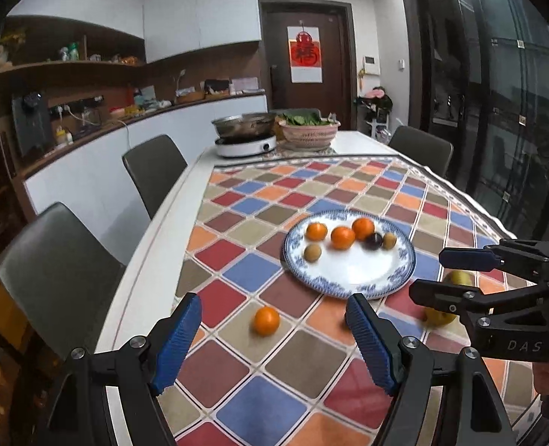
**Question:** How far off is pixel [81, 256] from whoever took this picture? Round it.
**Answer:** Its depth is about 0.54 m.

**Question:** What's the distance from my viewpoint to the desk @ [157, 266]? Round it.
**Answer:** It's 0.37 m away.

**Question:** How far into the scene is pixel [152, 282], counting from the camera? Round it.
**Answer:** Somewhere near 0.34 m.

**Question:** Camera distance of pixel [125, 400]? Round it.
**Answer:** Approximately 0.04 m.

**Question:** How far off is pixel [468, 202] from whoever took this picture? Round it.
**Answer:** Looks like 0.49 m.

**Question:** How much distance separates the camera from pixel [470, 250]? Round it.
**Answer:** Depth: 0.14 m.

